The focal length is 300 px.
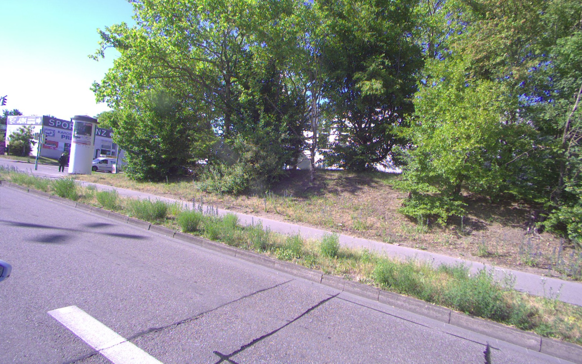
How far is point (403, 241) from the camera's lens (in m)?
8.75

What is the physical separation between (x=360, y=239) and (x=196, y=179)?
11.1 m

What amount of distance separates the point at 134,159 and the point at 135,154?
308mm

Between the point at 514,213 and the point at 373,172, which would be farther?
the point at 373,172

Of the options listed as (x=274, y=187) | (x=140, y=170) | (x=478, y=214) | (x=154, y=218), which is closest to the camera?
(x=154, y=218)

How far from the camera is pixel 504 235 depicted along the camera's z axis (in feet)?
29.0

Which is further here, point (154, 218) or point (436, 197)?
point (436, 197)

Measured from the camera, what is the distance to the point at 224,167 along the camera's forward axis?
14030 millimetres

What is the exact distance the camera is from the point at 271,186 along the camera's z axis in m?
14.1

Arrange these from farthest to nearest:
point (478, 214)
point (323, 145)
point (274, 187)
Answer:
point (323, 145), point (274, 187), point (478, 214)

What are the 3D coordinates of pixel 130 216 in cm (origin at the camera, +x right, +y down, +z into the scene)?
(-461, 71, 854)

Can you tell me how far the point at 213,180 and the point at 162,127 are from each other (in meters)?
4.50

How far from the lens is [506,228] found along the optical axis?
9.12m

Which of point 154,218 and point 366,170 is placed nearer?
point 154,218

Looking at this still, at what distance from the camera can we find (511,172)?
33.8 feet

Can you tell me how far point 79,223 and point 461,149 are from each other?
10.5 meters

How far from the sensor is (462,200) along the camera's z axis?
10.5 meters

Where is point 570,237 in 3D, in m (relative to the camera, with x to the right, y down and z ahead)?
(7.02, 1.16, 7.54)

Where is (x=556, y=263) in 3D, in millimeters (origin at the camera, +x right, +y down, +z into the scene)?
(6530, 1732, 7383)

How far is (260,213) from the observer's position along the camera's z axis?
11.5 meters

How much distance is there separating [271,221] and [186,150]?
31.4 feet

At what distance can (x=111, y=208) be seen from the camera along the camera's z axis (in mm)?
9321

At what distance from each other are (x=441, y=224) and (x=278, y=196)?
21.4 ft
